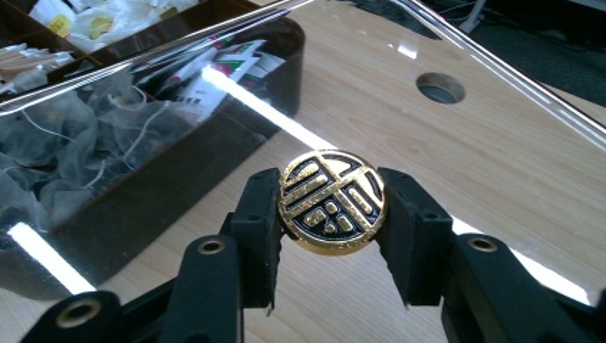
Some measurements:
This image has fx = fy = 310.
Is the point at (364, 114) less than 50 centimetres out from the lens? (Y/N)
Y
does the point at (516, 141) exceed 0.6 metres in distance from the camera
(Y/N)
N
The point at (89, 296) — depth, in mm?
56 millimetres
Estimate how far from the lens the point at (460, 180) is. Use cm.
24.7 centimetres
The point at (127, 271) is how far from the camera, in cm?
18.8 centimetres
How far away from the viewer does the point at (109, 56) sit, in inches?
9.4 inches
